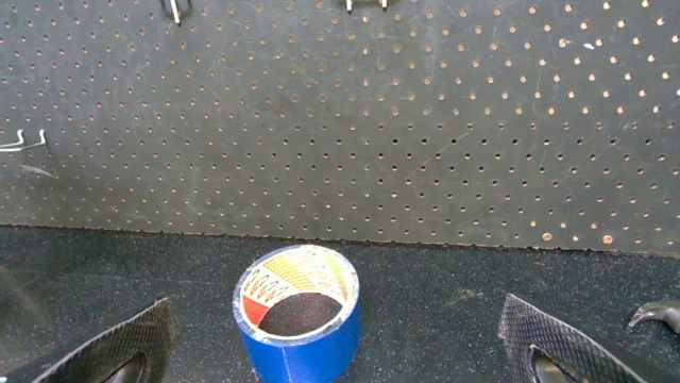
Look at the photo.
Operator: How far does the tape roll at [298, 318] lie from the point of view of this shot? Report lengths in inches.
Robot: Around 10.9 inches
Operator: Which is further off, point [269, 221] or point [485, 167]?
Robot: Point [269, 221]
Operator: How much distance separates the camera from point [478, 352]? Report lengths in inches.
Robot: Around 9.5 inches
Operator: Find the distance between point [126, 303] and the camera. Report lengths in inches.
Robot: Around 12.0 inches
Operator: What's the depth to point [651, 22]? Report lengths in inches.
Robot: Around 10.0 inches
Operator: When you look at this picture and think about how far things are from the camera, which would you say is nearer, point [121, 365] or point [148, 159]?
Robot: Point [121, 365]
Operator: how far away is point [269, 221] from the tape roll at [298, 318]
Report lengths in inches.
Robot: Around 4.7 inches
